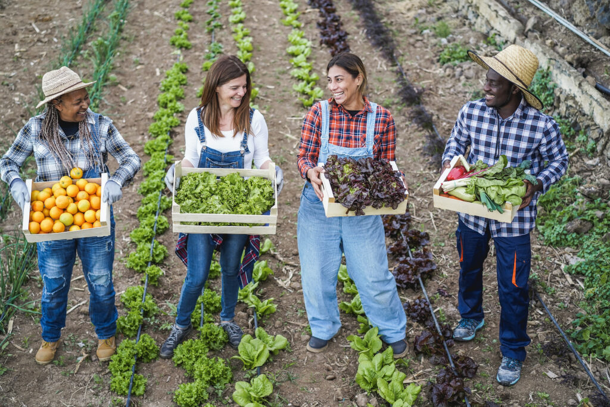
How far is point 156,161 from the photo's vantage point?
6.70 meters

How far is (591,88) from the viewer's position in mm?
6070

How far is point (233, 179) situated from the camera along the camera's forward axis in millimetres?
3877

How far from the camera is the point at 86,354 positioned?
4.47m

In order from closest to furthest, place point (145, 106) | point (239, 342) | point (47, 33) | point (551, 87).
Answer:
1. point (239, 342)
2. point (551, 87)
3. point (145, 106)
4. point (47, 33)

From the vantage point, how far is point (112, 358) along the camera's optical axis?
13.9ft

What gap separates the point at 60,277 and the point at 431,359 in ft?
9.85

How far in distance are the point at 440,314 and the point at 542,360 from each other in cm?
92

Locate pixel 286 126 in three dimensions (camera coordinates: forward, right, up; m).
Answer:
(7.67, -0.27, 1.12)

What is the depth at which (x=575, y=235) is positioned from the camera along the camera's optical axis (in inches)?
214

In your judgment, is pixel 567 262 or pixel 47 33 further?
pixel 47 33

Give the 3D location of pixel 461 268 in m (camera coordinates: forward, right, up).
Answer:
(4.40, 1.30, -0.54)

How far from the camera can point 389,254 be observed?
18.4 ft

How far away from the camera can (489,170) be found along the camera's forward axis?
3.72m

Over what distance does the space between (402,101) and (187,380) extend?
5.29 m

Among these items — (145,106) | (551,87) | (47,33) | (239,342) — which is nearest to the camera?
(239,342)

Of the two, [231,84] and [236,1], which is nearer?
[231,84]

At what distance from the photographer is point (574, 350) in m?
4.38

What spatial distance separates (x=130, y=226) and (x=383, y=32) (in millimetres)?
5881

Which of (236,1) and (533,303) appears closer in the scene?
(533,303)

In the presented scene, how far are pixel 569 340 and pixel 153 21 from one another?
9103mm

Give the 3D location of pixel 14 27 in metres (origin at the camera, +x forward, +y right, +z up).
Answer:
(9.52, -5.21, 3.16)

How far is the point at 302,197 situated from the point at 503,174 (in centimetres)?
149
